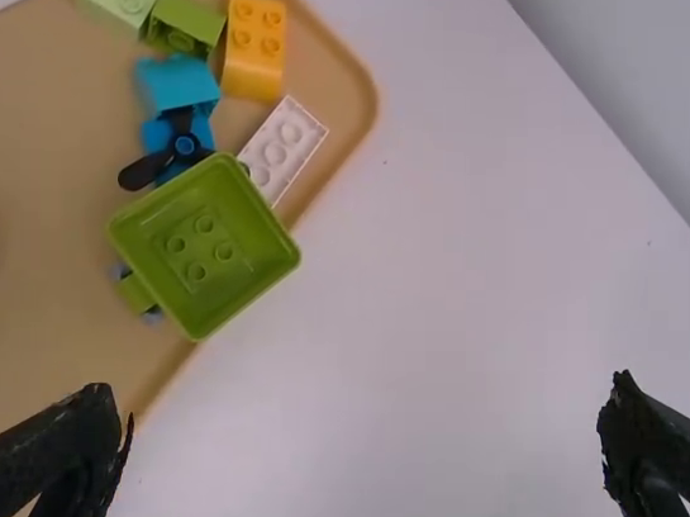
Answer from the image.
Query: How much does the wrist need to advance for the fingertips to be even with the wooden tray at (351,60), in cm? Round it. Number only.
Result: 25
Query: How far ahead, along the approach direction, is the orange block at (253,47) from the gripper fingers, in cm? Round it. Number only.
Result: 22
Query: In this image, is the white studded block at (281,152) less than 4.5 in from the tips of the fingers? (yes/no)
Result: No.
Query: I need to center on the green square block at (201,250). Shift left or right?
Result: left
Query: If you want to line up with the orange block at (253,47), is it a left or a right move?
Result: left
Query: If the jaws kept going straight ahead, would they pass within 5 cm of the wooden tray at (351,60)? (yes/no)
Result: Yes.
